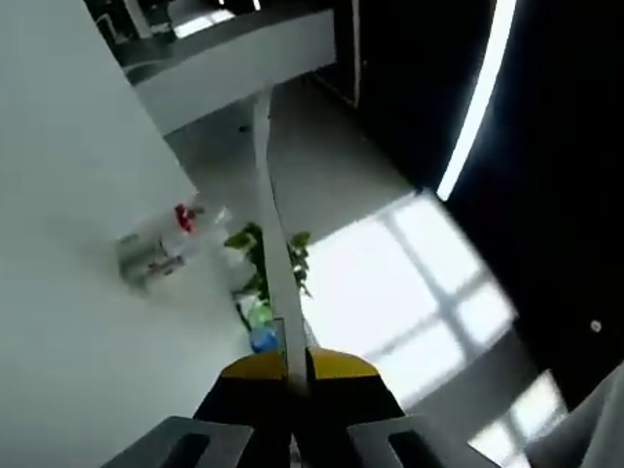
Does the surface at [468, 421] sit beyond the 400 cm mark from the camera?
no
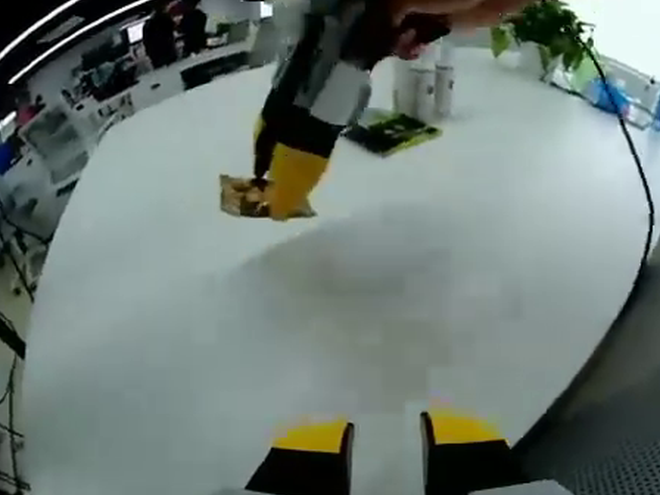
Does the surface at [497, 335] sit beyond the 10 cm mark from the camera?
yes
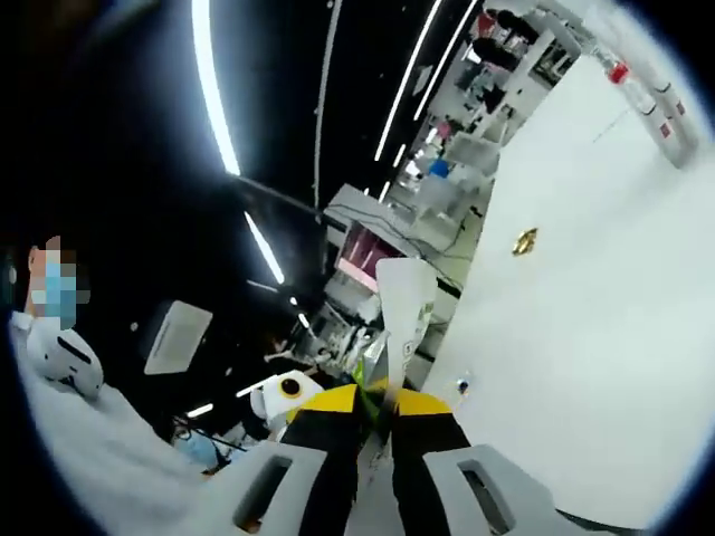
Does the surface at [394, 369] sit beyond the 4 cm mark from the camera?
yes
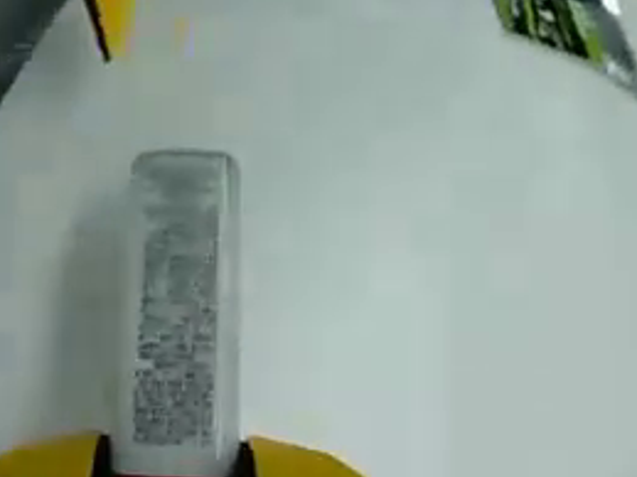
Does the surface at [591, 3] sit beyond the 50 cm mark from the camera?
no
